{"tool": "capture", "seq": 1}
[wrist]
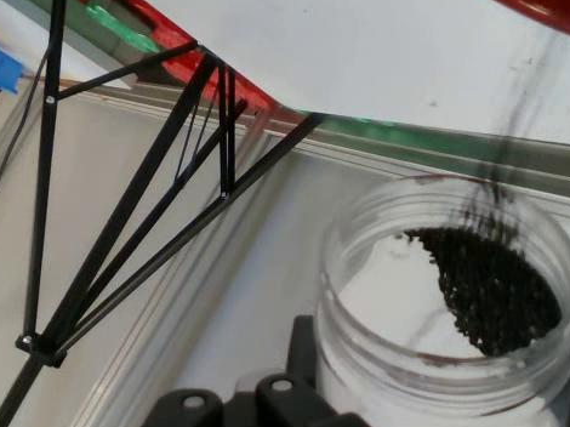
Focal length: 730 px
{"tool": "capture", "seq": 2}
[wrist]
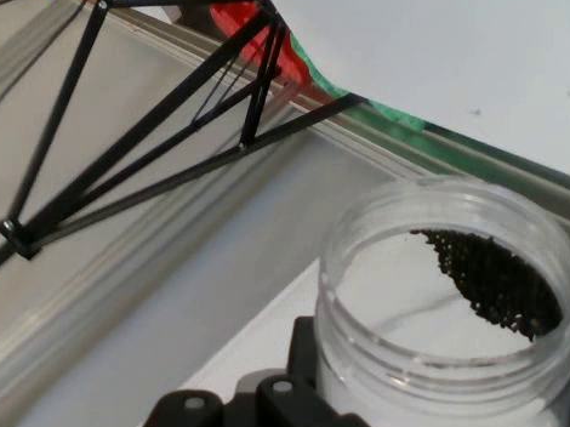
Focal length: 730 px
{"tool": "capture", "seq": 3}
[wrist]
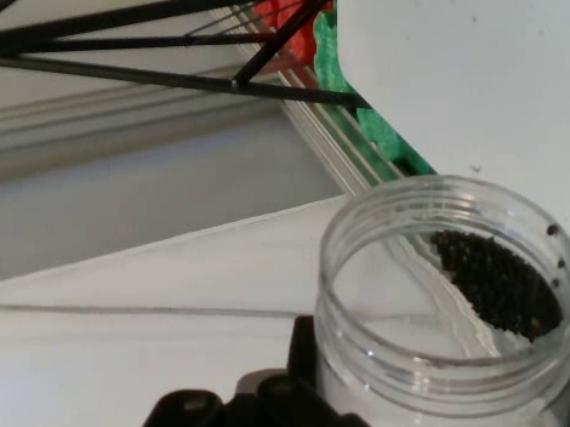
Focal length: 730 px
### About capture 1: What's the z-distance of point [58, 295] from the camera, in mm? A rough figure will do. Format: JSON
{"answer_mm": 1683}

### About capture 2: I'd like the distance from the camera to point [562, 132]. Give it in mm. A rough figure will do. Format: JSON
{"answer_mm": 509}

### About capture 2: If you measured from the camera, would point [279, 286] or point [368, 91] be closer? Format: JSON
{"answer": "point [368, 91]"}

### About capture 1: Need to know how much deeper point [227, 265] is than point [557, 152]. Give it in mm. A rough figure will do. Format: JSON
{"answer_mm": 472}

